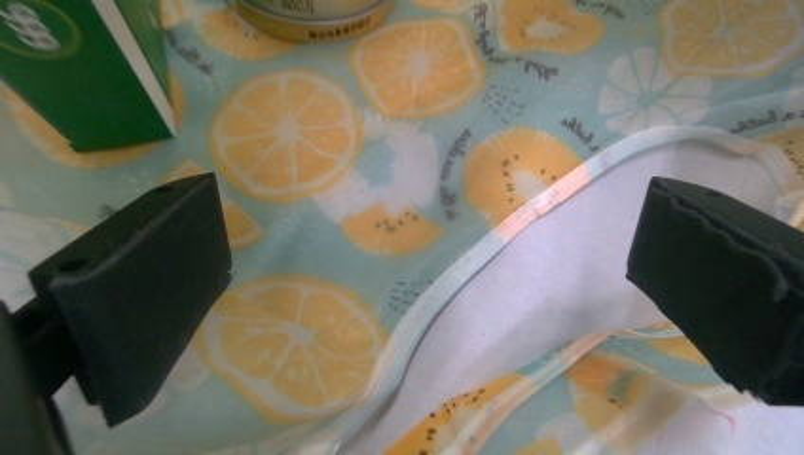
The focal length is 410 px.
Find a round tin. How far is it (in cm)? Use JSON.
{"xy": [327, 25], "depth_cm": 14.9}
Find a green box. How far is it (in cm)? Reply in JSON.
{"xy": [82, 46], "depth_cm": 9.5}
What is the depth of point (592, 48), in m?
0.16
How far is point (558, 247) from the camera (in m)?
0.14
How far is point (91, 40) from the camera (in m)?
0.09
